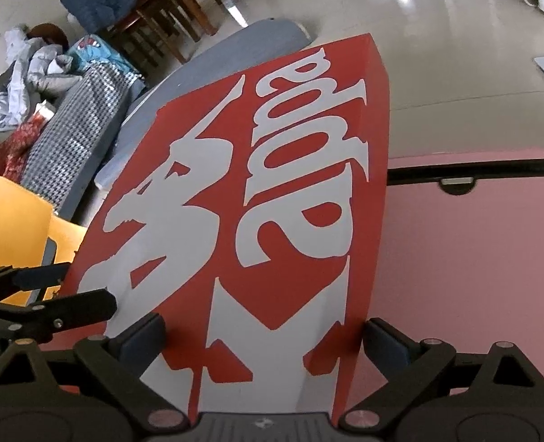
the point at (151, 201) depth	20 centimetres
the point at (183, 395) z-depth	11 centimetres
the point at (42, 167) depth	109 centimetres
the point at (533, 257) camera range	23 centimetres
